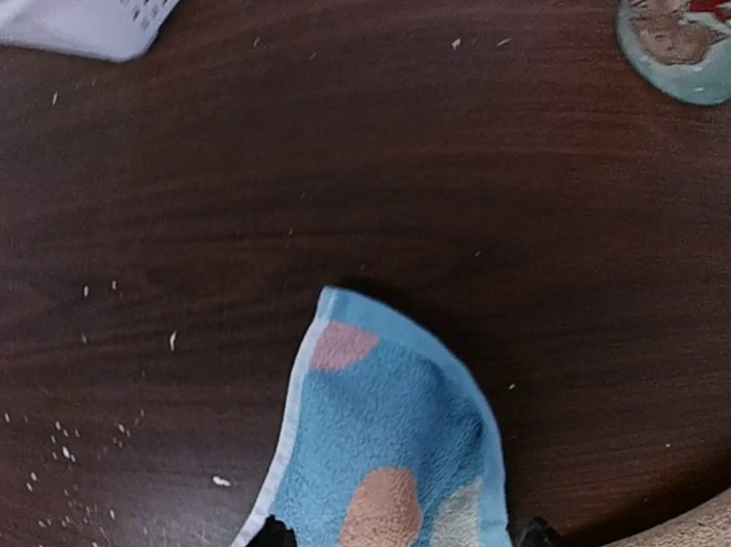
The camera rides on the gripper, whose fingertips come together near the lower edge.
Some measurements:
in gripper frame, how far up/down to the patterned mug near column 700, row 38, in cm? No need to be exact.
Shift 13 cm up.

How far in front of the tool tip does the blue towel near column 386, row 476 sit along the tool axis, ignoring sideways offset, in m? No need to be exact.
Something like 0.06 m.

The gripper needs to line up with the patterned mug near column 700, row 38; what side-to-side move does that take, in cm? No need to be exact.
12 cm to the right, more or less.

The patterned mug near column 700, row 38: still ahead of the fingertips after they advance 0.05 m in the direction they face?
yes

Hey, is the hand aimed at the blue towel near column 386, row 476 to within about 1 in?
no

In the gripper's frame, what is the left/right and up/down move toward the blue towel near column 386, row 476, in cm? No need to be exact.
The gripper should go 1 cm to the left and 4 cm down.

